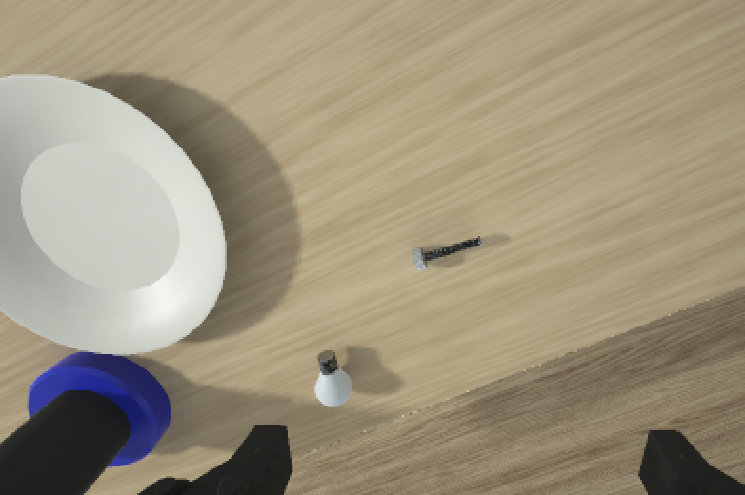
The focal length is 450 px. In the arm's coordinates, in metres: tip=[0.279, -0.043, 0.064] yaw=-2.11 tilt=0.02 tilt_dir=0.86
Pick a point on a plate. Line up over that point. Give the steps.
Plate: at (75, 214)
Where the gripper would land: (457, 248)
Gap right in the picture ≈ -0.232 m
Gap up in the picture ≈ 0.014 m
Picture right, in the arm's axes = (cos(yaw), sin(yaw)) = (cos(-2.11), sin(-2.11)) = (-0.513, -0.858)
Picture up, in the arm's axes = (-sin(yaw), cos(yaw)) = (0.858, -0.513)
Move = gap right × picture right + gap up × picture up = -0.232 × (-0.513, -0.858) + 0.014 × (0.858, -0.513) = (0.131, 0.192) m
Goal = tip + move = (0.279, -0.043) + (0.131, 0.192) = (0.410, 0.149) m
Length of the move = √(0.131² + 0.192²) = 0.232 m
Lined up to begin with (within 0.02 m)? 0.232 ≥ 0.02, so no
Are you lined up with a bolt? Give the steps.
Bolt: at (441, 252)
Where the gripper would land: (457, 248)
Gap right in the picture ≈ -0.010 m
Gap up in the picture ≈ -0.003 m
Picture right, in the arm's axes = (cos(yaw), sin(yaw)) = (cos(-2.11), sin(-2.11)) = (-0.513, -0.858)
Picture up, in the arm's axes = (-sin(yaw), cos(yaw)) = (0.858, -0.513)
Move = gap right × picture right + gap up × picture up = -0.010 × (-0.513, -0.858) + (-0.003) × (0.858, -0.513) = (0.003, 0.010) m
Goal = tip + move = (0.279, -0.043) + (0.003, 0.010) = (0.282, -0.033) m
Length of the move = √(0.003² + 0.010²) = 0.010 m
Lined up (within 0.02 m)? 0.010 < 0.02, so yes
